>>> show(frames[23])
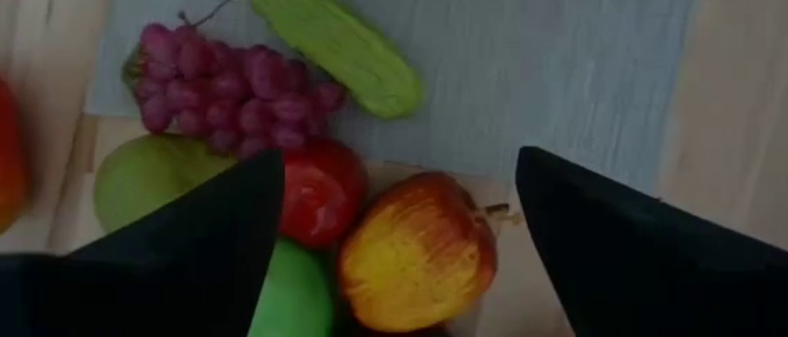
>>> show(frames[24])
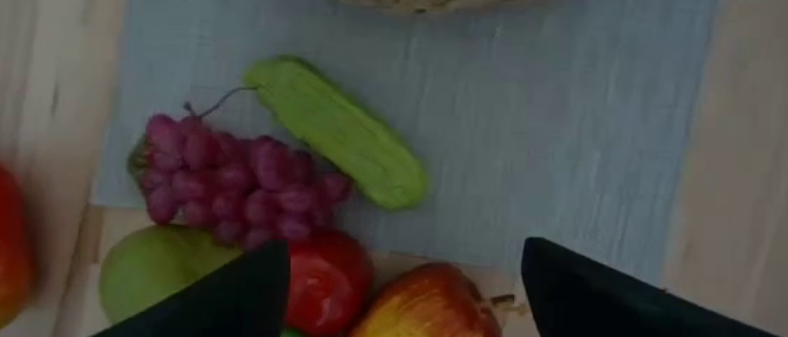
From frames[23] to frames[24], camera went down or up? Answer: up
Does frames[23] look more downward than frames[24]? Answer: yes
